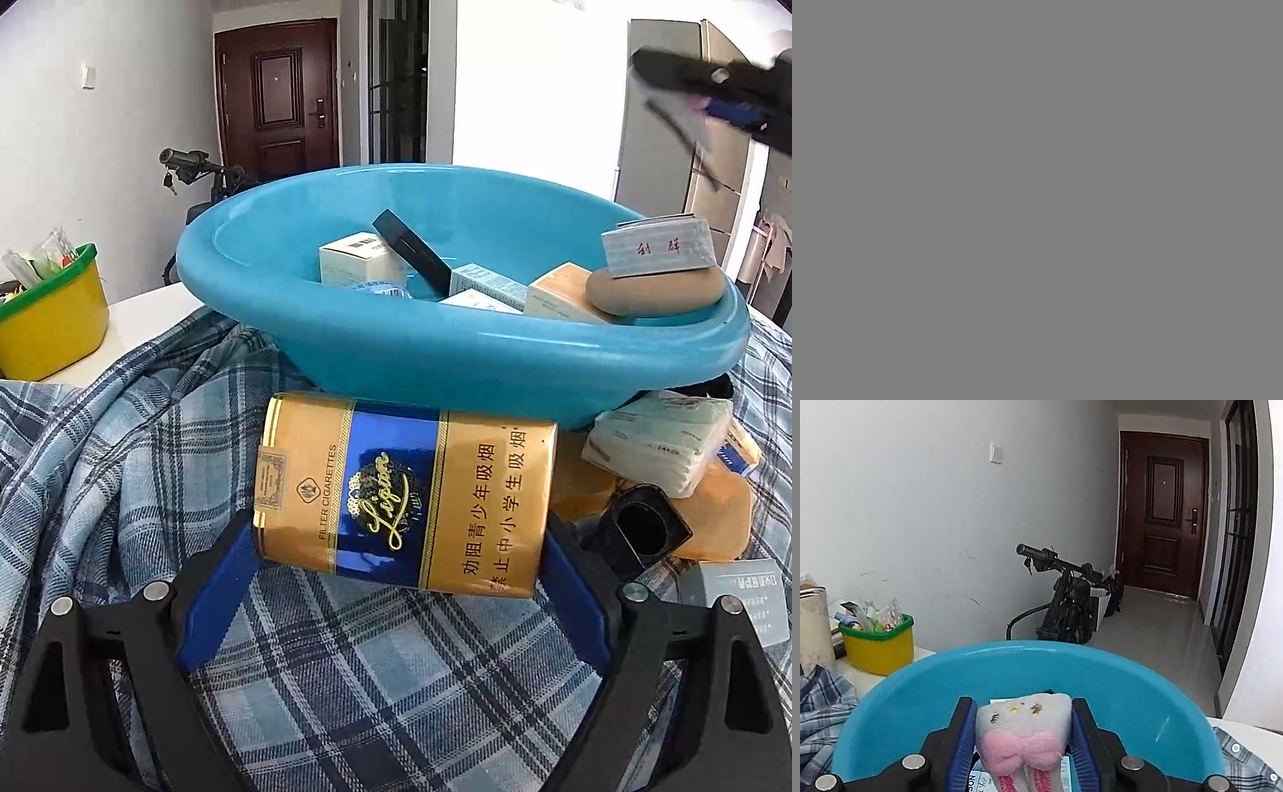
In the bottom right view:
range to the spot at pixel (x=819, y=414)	20.0 in
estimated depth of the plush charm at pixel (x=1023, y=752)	3.9 in
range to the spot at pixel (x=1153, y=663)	83.8 in
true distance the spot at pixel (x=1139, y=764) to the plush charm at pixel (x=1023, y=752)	1.8 in
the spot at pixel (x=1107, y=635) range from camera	102.0 in
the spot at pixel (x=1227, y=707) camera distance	51.0 in
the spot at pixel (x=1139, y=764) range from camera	2.8 in
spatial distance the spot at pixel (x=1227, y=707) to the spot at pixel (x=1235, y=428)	96.6 in
